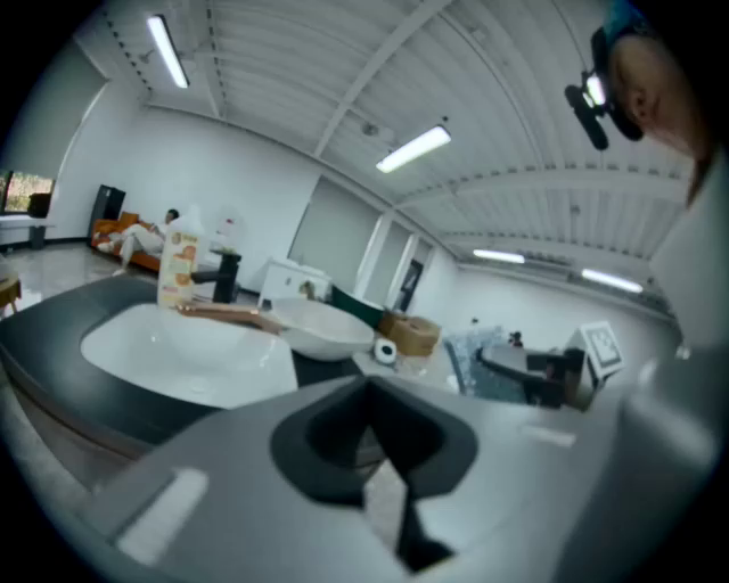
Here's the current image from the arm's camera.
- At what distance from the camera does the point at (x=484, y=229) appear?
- That's 301 centimeters.
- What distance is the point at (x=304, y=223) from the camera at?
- Close to 291 centimeters.
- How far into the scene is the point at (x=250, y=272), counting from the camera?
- About 258 centimeters from the camera.
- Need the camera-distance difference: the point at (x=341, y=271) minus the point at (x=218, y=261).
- 166 centimeters, approximately.
